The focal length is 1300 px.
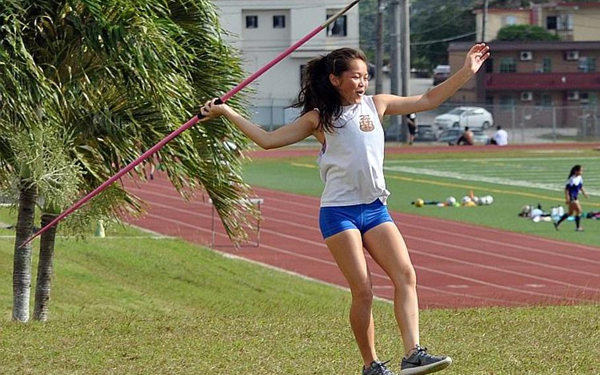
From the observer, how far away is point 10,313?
47.6 feet

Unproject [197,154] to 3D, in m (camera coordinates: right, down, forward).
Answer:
(-0.98, -0.31, 12.45)

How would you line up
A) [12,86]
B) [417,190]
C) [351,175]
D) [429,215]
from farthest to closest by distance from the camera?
[417,190], [429,215], [12,86], [351,175]

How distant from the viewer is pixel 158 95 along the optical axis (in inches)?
462

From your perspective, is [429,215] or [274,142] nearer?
[274,142]

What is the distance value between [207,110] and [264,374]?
5.05 ft

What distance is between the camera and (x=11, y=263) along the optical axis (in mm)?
18875

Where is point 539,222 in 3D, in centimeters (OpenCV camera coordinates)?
(605, 89, 3300)

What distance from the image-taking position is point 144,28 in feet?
37.9

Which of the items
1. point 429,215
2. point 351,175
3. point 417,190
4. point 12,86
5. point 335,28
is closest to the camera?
point 351,175

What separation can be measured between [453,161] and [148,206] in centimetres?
4313

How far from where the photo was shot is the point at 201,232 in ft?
98.7

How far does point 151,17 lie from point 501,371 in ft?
18.4

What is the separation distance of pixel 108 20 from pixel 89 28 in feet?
0.76

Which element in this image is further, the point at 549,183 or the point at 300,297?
the point at 549,183

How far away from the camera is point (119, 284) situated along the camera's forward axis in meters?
19.9

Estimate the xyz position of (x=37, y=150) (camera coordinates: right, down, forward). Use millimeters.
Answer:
(-2253, -315, 11203)

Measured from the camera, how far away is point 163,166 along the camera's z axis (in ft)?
40.8

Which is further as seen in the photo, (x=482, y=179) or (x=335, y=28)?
(x=335, y=28)

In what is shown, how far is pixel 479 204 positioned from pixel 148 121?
26.4 m

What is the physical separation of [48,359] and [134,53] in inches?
161

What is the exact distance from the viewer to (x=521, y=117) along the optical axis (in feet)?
256

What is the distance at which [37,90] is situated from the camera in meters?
11.1
